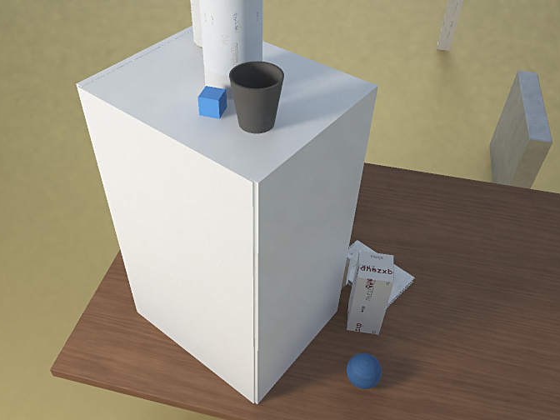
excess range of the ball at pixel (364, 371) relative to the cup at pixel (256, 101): 38.3 centimetres.
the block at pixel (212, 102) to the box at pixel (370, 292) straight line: 56.2 centimetres.
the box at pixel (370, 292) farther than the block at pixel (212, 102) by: 36.9 centimetres.
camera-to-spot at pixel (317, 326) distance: 118.4 centimetres.
